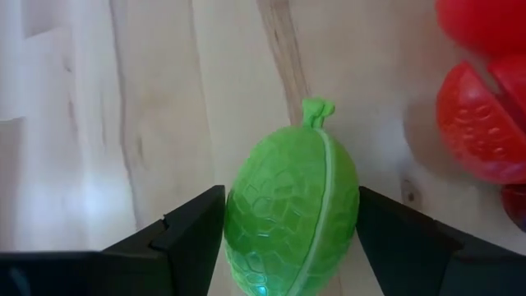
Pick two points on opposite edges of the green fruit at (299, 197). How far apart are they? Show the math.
Actual size ≈ 4.8 cm
Edge pixels: (228, 197), (358, 197)
Apparent size = 358 - 228 = 130 px
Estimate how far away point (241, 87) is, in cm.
14.2
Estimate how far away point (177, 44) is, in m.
0.155
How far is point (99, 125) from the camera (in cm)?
16.5
